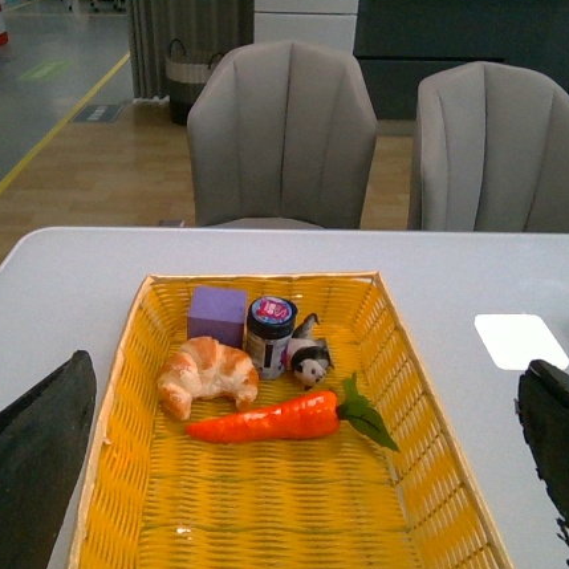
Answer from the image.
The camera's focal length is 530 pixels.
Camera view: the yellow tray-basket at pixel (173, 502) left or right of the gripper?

left

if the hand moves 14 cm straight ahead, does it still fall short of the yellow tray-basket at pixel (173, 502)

yes

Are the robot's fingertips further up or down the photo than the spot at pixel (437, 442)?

up

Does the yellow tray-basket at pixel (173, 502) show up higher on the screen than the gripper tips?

no

